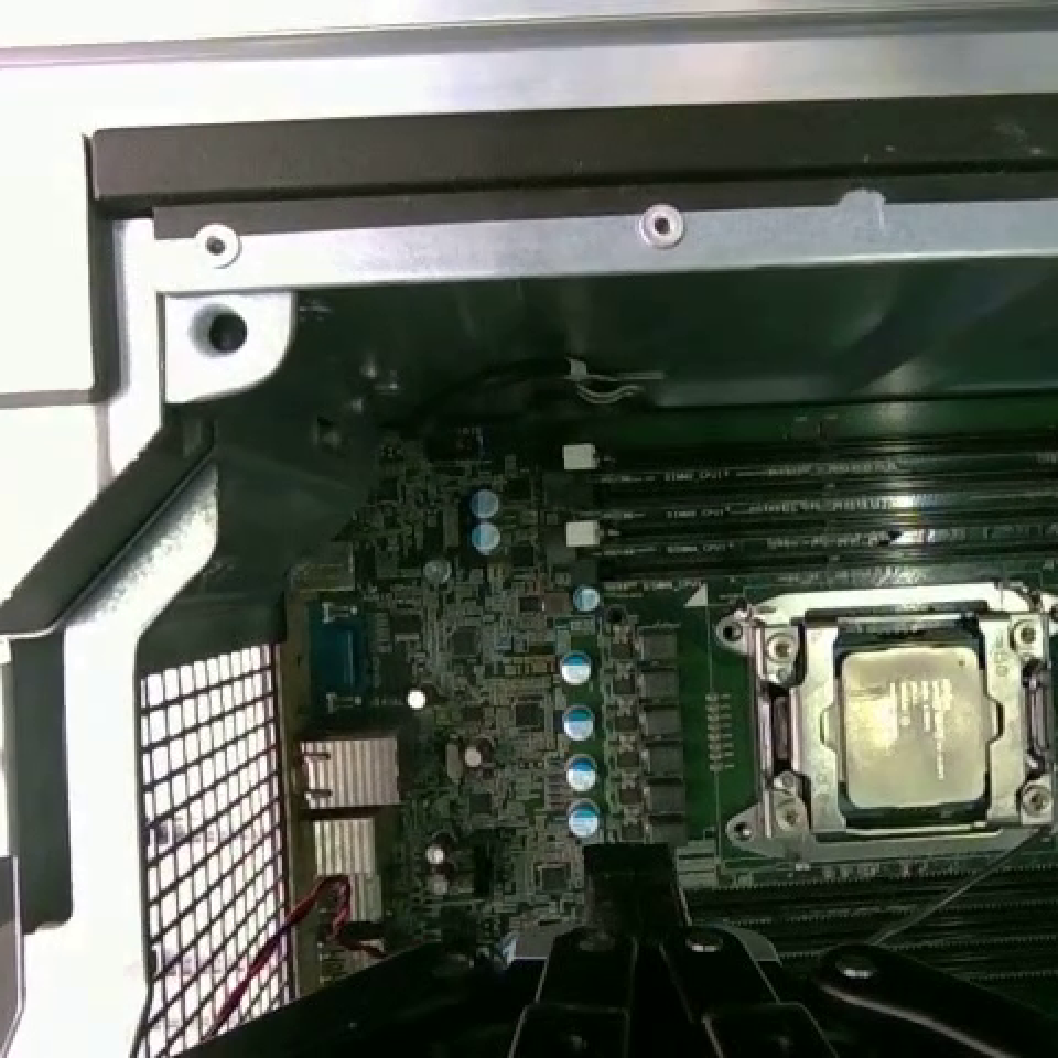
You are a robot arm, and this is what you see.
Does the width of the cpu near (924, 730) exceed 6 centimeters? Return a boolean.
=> False
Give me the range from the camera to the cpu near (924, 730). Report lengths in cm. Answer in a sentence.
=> Relative to the camera, the cpu near (924, 730) sits at a depth of 23.9 centimeters.
